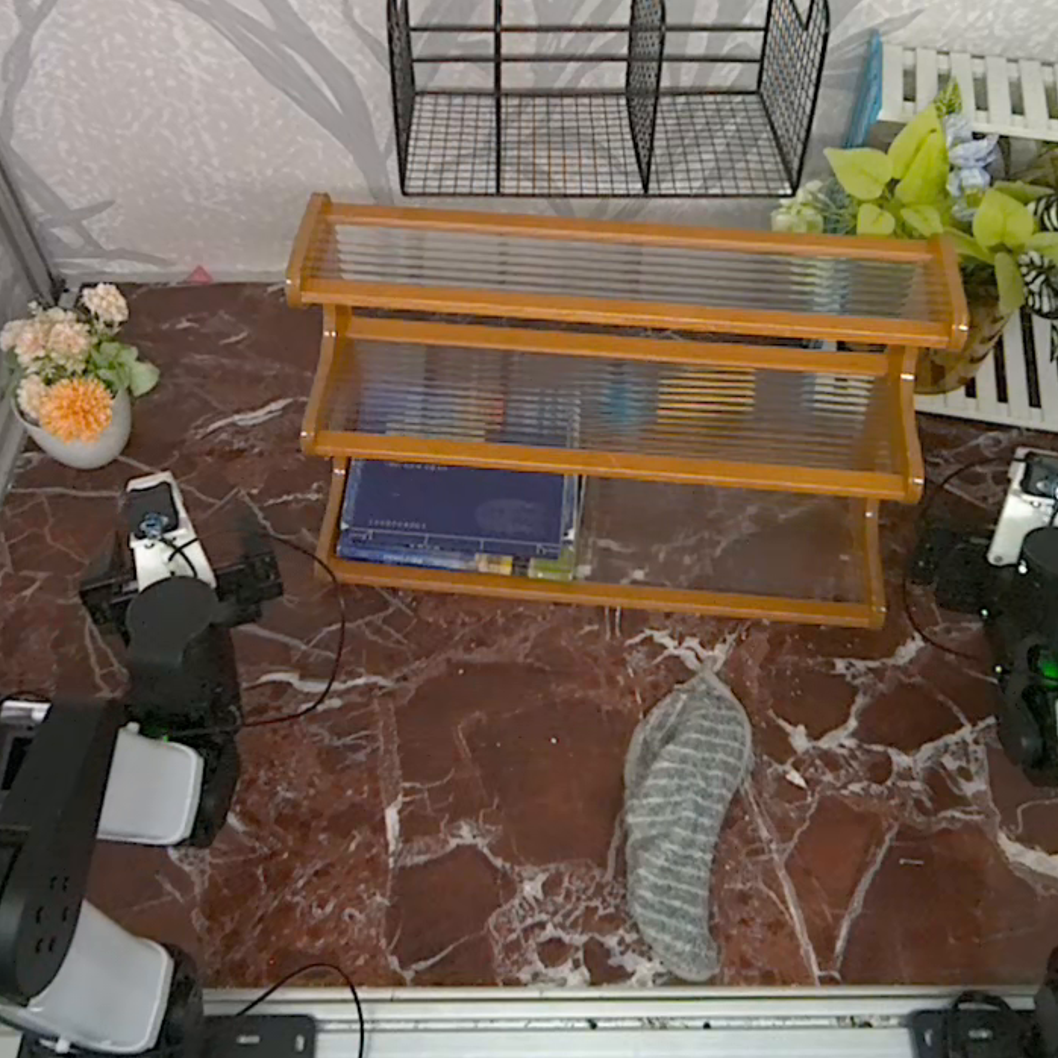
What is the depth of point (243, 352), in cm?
117.5
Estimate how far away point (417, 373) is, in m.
1.108
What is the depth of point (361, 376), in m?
1.053
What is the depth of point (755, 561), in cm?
102.1
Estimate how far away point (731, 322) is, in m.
0.805
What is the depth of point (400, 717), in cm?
91.7
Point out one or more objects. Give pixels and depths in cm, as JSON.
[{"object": "flower bouquet in white pot", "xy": [71, 373], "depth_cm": 99.9}, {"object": "black wire mesh organizer", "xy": [575, 65], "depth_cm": 107.3}, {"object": "green potted plant", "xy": [932, 176], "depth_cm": 94.3}]
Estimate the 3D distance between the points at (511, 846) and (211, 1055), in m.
0.245
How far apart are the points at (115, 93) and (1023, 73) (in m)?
0.859
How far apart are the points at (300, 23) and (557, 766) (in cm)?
69.5
